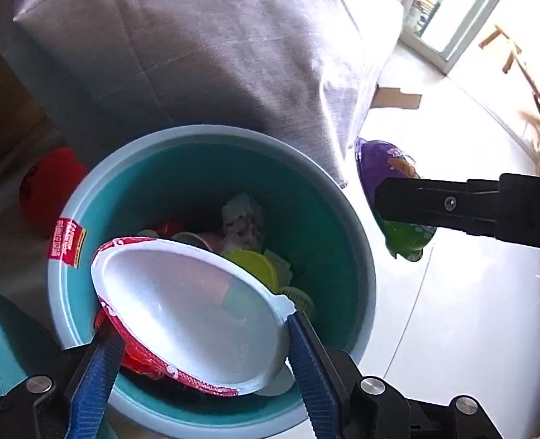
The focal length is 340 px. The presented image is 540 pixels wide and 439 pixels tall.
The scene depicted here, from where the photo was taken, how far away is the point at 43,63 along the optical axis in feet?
0.920

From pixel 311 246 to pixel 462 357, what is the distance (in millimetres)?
721

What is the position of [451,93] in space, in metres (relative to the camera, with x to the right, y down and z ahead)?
(0.855, -0.567, 1.338)

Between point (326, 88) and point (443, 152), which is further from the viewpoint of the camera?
point (443, 152)

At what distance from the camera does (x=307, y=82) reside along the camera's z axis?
283 mm

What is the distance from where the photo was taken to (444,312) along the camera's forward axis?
78.5 centimetres

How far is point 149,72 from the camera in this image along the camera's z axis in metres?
0.268

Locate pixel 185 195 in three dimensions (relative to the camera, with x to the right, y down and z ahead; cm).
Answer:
(-8.0, -2.3, 31.9)

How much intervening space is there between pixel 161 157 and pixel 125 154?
0.032m

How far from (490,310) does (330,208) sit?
34.74 inches

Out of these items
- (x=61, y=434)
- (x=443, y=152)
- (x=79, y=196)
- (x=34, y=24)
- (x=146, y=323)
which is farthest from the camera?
(x=443, y=152)

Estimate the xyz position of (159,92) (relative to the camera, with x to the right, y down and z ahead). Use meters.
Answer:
(-0.093, -0.113, 0.276)

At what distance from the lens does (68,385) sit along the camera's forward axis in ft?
0.214

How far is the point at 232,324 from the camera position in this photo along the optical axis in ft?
0.387

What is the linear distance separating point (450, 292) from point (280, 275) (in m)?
0.700

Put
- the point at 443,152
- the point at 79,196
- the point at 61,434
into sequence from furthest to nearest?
the point at 443,152 > the point at 79,196 > the point at 61,434

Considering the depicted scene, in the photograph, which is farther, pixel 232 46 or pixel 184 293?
pixel 232 46

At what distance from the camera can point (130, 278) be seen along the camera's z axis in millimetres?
106

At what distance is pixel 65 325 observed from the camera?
6.74 inches

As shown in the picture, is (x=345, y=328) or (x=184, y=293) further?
(x=345, y=328)

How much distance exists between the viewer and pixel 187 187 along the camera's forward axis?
30.9cm

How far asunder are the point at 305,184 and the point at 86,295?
196mm

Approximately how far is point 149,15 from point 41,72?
152 millimetres
